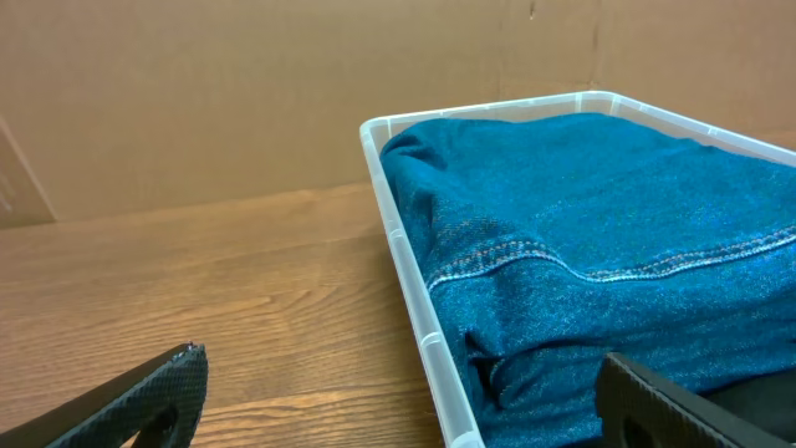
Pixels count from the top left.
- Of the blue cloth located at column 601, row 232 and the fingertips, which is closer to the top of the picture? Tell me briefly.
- The blue cloth located at column 601, row 232 is nearer the top of the picture than the fingertips.
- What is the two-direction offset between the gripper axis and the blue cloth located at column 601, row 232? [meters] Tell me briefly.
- It's 0.114 meters to the right and 0.031 meters down.
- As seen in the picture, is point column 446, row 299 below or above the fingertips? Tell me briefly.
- Point column 446, row 299 appears above the fingertips in the picture.
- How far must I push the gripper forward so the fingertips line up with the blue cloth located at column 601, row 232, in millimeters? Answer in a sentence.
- Along where the gripper points, the separation between its tips and the blue cloth located at column 601, row 232 is 131 millimeters.
